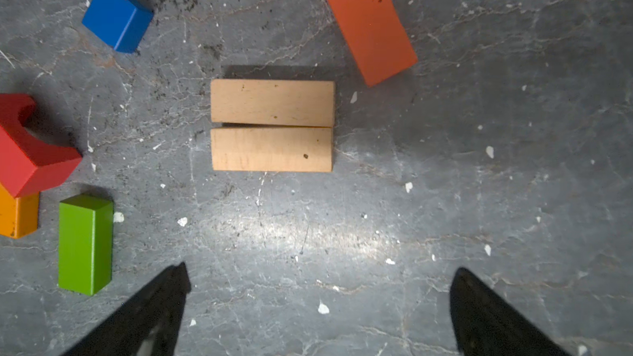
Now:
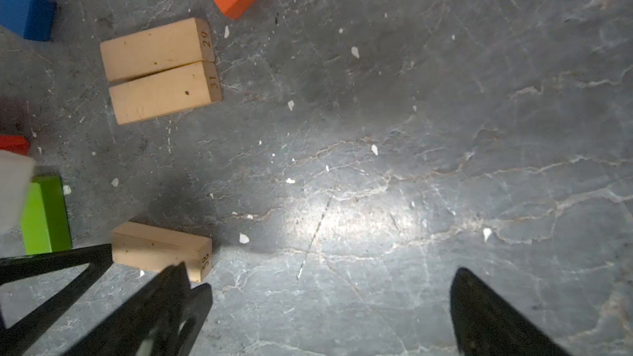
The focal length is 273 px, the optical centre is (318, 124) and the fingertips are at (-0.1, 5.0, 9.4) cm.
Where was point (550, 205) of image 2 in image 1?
out of view
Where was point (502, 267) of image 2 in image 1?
out of view
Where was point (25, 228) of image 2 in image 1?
[60, 251]
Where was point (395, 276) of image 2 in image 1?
out of view
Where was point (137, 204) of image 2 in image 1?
[205, 250]
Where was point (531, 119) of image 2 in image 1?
out of view
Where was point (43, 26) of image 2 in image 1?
[135, 38]
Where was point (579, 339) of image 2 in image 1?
out of view
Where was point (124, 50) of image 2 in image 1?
[239, 94]
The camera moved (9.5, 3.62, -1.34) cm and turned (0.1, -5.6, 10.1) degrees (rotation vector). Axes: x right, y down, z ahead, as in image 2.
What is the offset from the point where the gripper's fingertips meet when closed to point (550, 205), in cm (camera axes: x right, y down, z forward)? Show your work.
Same point in image 1: out of view, so can't triangulate
Estimated depth ≈ 15.1 cm
Right of the camera ≈ 12.9 cm
Down from the camera ≈ 4.2 cm
Offset = (right, down, depth) - fingertips = (12.9, 4.2, 15.1) - (-0.1, 5.0, 9.4) = (13.0, -0.8, 5.7) cm
Between the fingers? no
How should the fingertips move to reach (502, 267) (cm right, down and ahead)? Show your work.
Same point in image 1: out of view, so can't triangulate
Estimated depth ≈ 16.0 cm
Right of the camera ≈ 10.9 cm
Down from the camera ≈ 7.9 cm
Offset = (right, down, depth) - fingertips = (10.9, 7.9, 16.0) - (-0.1, 5.0, 9.4) = (11.0, 2.9, 6.6) cm
Between the fingers? no
